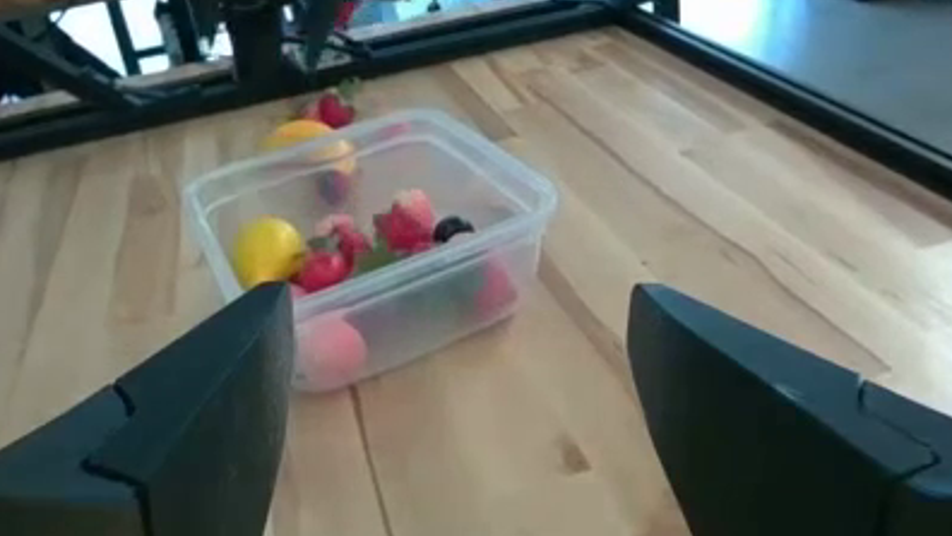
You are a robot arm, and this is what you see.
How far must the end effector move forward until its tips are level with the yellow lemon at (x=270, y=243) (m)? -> 0.296 m
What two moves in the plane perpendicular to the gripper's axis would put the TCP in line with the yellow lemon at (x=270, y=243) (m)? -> left 0.087 m, down 0.125 m
